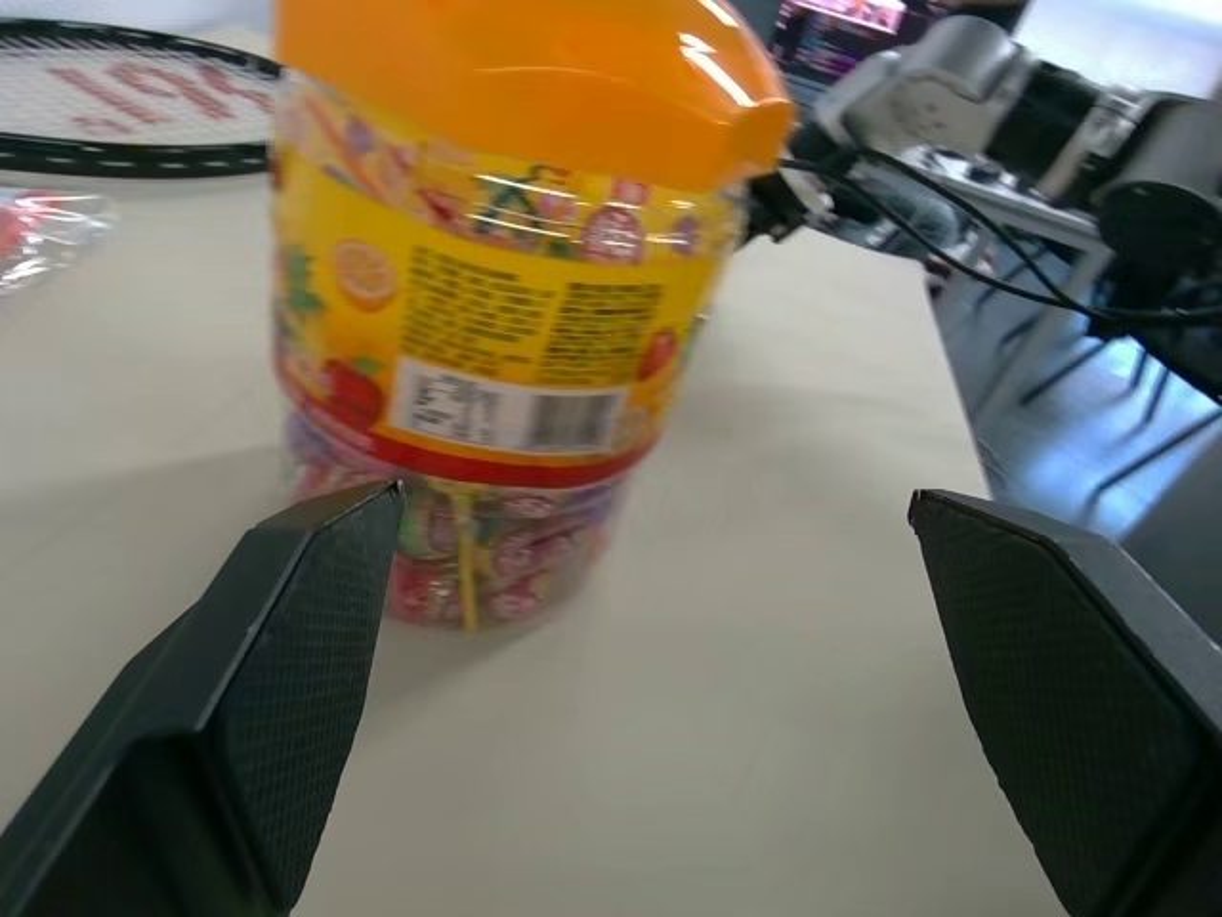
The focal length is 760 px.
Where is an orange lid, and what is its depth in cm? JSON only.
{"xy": [646, 90], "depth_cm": 15.7}
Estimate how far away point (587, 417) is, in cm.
20.7
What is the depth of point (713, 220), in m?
0.187
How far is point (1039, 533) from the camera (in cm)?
7.6
